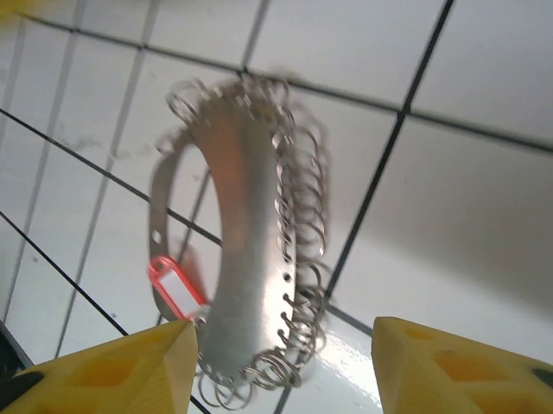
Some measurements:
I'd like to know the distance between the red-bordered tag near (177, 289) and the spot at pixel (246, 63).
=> Measured point to point, the red-bordered tag near (177, 289) and the spot at pixel (246, 63) are 14.8 centimeters apart.
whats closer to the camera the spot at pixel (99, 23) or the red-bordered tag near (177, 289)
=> Between the red-bordered tag near (177, 289) and the spot at pixel (99, 23), the nearer to the camera turns out to be the red-bordered tag near (177, 289).
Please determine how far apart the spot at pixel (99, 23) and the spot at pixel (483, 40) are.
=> The spot at pixel (99, 23) and the spot at pixel (483, 40) are 28.4 centimeters apart.
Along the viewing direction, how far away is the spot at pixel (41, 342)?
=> The camera is separated from the spot at pixel (41, 342) by 30.9 centimeters.
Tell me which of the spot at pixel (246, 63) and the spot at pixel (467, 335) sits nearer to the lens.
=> When the spot at pixel (246, 63) and the spot at pixel (467, 335) are compared by distance to the camera, the closer is the spot at pixel (467, 335).
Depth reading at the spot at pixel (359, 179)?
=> Relative to the camera, the spot at pixel (359, 179) sits at a depth of 16.5 centimeters.
